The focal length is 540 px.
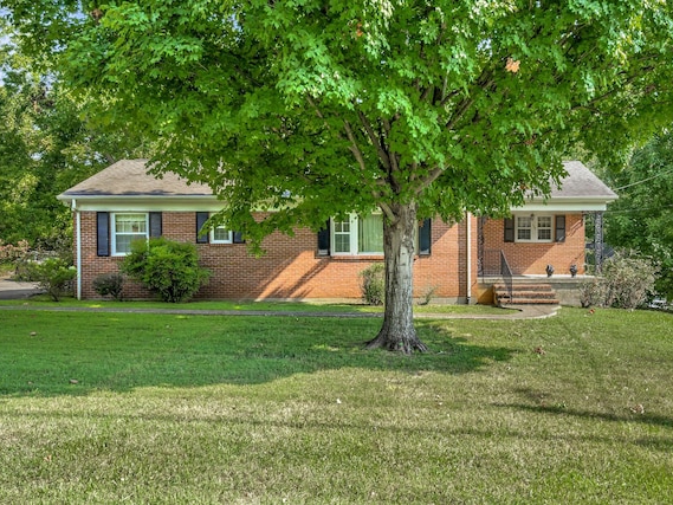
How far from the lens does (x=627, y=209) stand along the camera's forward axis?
23288 millimetres

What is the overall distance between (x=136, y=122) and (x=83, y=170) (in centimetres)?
2085

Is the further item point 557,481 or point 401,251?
point 401,251

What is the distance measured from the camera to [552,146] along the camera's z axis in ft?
29.7

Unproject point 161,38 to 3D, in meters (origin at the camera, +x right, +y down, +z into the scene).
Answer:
(-2.04, -2.50, 6.37)

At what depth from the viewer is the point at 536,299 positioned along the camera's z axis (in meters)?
15.2

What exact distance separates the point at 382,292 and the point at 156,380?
8931mm

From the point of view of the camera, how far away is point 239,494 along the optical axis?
357 cm

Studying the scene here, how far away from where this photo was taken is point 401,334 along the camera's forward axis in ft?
29.8

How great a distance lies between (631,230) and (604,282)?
829cm

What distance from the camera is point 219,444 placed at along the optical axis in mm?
4473

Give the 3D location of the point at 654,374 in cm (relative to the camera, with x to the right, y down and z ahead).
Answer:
(446, 171, 758)

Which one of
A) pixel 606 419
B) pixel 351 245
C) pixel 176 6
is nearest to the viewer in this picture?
pixel 606 419

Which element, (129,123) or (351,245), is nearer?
(129,123)

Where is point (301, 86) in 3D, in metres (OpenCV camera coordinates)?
(-0.37, -1.74, 5.72)

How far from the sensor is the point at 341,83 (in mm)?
6097

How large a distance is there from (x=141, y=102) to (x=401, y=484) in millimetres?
5807

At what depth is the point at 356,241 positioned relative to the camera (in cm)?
1654

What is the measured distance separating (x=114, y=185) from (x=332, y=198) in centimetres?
1086

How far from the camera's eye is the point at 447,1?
6.16 meters

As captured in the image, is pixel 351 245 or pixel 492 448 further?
pixel 351 245

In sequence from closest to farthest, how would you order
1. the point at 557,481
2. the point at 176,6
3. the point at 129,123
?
the point at 557,481, the point at 176,6, the point at 129,123

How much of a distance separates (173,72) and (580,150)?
82.7 feet
